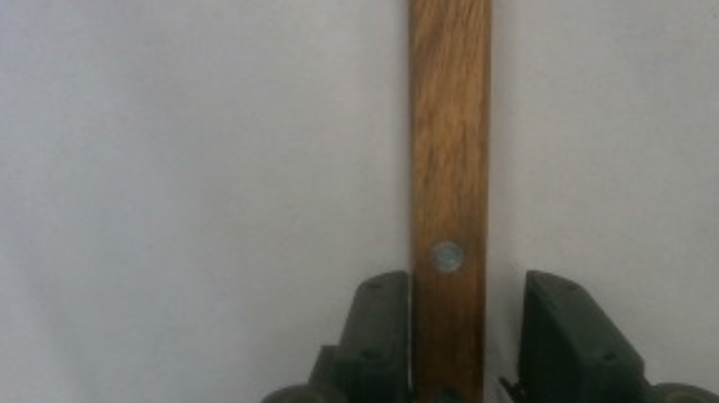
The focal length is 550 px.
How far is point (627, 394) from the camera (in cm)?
7.1
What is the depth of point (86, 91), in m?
0.118
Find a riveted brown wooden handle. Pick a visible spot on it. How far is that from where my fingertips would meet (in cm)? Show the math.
Where the fingertips would meet: pixel (460, 320), depth ≈ 11.2 cm
Riveted brown wooden handle: pixel (447, 166), depth ≈ 8.8 cm
Ahead = object depth − fingertip depth = 8.8 − 11.2 = -2.4 cm
Right of the fingertips ≈ -0.4 cm
Down from the fingertips ≈ -2.7 cm
Total distance = √(ahead² + right² + down²) = √((-2.4)² + (-0.4)² + (-2.7)²) = 3.6 cm
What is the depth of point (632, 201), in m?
0.110
